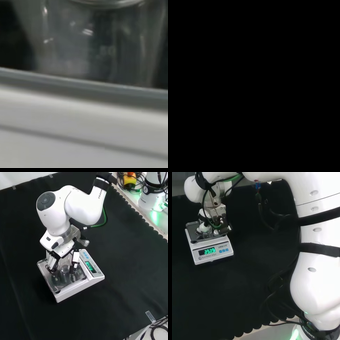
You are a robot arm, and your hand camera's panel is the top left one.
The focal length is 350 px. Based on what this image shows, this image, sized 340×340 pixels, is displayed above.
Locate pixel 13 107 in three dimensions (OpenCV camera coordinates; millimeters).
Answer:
(-22, 7, 107)

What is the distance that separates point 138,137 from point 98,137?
0.45 inches

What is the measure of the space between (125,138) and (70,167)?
0.71 inches

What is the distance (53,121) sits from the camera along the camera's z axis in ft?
0.338

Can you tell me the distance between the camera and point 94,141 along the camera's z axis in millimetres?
98

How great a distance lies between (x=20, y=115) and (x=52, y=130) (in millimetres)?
11

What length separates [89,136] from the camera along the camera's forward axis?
9.9cm

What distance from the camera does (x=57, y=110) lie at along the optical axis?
4.17 inches

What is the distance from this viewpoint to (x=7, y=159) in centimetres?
9.4

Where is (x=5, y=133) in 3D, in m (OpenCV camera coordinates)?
(-0.023, 0.014, 0.100)

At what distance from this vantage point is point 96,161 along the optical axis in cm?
9.4

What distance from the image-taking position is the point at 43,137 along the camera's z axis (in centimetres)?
9.9

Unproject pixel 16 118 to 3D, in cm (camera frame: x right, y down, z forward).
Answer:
(-2.0, 1.0, 10.4)

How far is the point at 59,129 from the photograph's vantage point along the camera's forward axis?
0.101m

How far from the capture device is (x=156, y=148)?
9.7 centimetres
